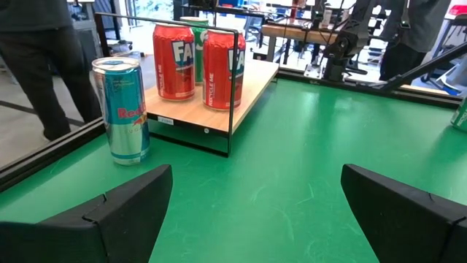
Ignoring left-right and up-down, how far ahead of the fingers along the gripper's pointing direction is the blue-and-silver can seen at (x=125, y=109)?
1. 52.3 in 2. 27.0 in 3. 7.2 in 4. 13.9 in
3
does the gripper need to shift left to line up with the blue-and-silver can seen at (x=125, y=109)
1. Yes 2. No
1
